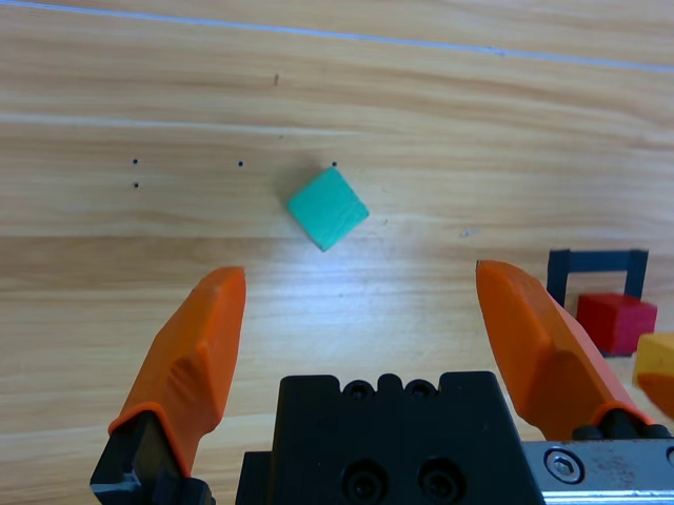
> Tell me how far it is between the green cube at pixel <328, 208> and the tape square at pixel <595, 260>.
Somewhere around 10 inches.
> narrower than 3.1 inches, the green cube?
yes
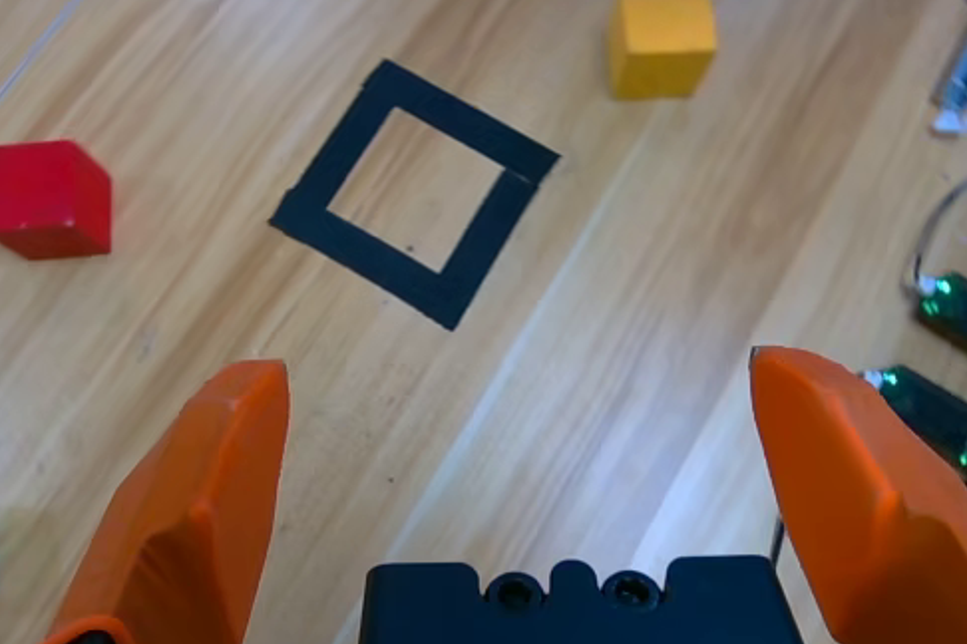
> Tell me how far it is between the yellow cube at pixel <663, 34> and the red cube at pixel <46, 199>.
Somewhere around 11 inches.
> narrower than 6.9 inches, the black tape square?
yes
